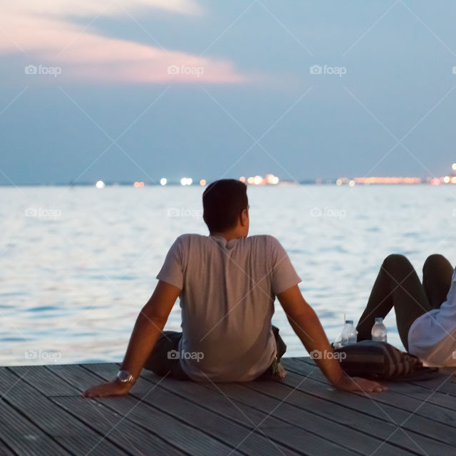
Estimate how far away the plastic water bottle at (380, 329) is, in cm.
499.6
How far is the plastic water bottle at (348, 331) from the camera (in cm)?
504.7
